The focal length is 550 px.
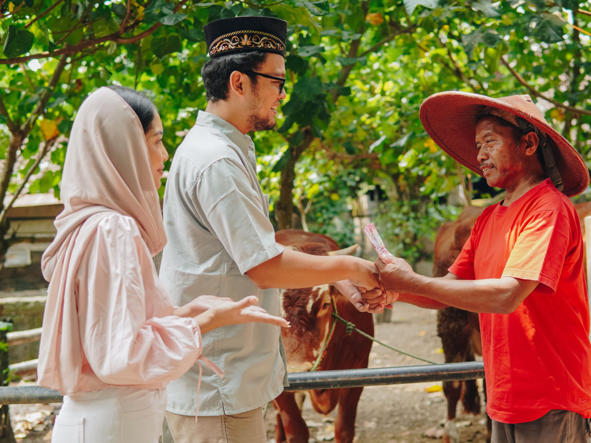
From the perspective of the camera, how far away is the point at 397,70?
6.76 metres

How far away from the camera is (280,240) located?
14.1ft

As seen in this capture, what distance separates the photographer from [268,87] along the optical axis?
1952 mm

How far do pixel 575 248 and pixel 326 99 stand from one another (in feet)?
7.62

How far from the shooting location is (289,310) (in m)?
3.63

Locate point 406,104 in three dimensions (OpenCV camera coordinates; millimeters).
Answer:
(1191, -1255, 5899)

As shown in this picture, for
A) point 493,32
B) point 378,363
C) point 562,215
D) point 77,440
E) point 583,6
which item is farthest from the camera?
point 378,363

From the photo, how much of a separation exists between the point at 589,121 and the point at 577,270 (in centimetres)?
390

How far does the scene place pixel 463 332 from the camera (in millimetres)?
4757

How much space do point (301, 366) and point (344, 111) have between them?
3.23 m

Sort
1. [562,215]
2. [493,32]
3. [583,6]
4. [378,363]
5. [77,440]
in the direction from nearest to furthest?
[77,440]
[562,215]
[493,32]
[583,6]
[378,363]

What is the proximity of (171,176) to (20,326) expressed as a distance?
241 inches

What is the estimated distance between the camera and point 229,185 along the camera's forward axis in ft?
5.55

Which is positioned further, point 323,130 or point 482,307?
point 323,130

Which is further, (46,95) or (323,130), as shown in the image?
(323,130)

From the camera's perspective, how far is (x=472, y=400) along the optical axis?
5.09 metres

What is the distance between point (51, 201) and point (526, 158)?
773 cm

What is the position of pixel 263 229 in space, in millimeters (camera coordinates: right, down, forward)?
(-97, 26, 1704)

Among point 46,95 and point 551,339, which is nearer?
point 551,339

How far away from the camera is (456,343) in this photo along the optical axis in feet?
15.7

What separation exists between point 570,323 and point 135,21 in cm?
259

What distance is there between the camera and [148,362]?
1336 mm

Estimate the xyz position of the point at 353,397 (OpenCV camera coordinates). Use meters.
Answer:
(0.42, 1.27, 3.98)
